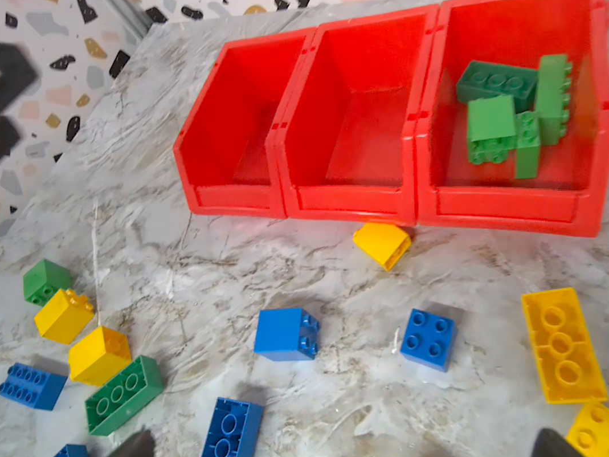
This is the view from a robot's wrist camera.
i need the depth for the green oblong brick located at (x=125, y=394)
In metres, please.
About 0.355 metres.
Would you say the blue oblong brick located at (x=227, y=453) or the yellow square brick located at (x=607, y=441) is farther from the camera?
The blue oblong brick.
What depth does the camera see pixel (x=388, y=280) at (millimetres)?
Pixel (x=388, y=280) sits about 312 millimetres away.
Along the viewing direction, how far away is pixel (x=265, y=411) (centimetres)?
I'd say 30.8 centimetres.
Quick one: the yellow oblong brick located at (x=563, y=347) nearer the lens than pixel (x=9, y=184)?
yes
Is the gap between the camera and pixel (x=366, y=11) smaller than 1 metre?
yes
